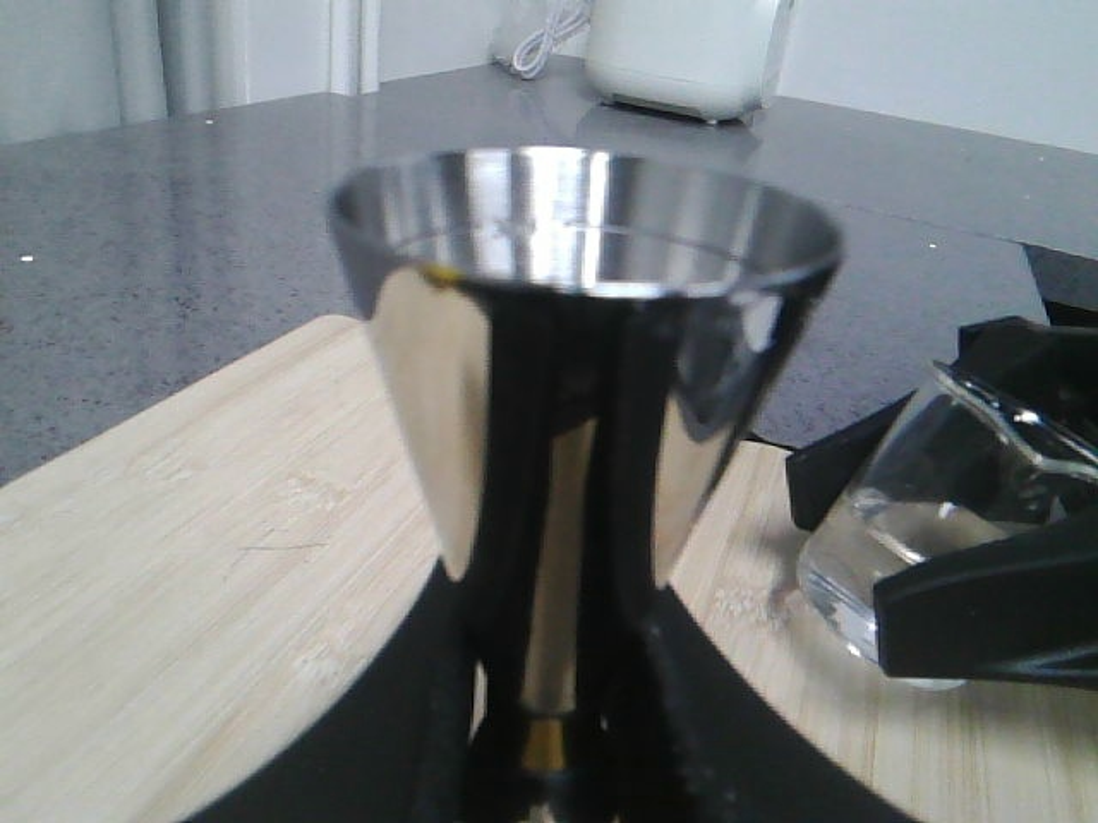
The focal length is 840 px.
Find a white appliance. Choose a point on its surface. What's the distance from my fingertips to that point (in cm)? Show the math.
Where the fingertips would meet: at (547, 617), depth ≈ 11.6 cm
White appliance: at (699, 59), depth ≈ 88.1 cm
Forward = object depth − fingertip depth = 88.1 − 11.6 = 76.5 cm
Right of the fingertips ≈ 15.5 cm
Down from the fingertips ≈ -36.3 cm
Distance = √(forward² + right² + down²) = √(76.5² + 15.5² + (-36.3)²) = 86.1 cm
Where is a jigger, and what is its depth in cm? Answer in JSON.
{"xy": [585, 316], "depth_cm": 5.9}
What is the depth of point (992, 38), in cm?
105.4
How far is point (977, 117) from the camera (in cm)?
109.6
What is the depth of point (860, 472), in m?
0.20
